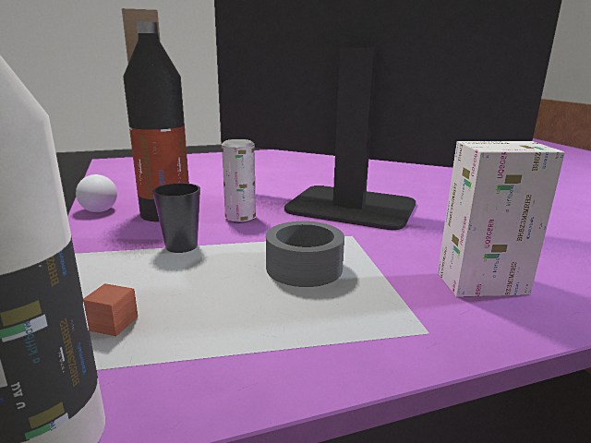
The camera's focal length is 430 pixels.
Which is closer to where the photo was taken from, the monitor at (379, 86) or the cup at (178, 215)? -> The cup
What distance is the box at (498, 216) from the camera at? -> 48.4 centimetres
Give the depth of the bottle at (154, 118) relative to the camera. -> 67.3 centimetres
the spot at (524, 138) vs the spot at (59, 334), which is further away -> The spot at (524, 138)
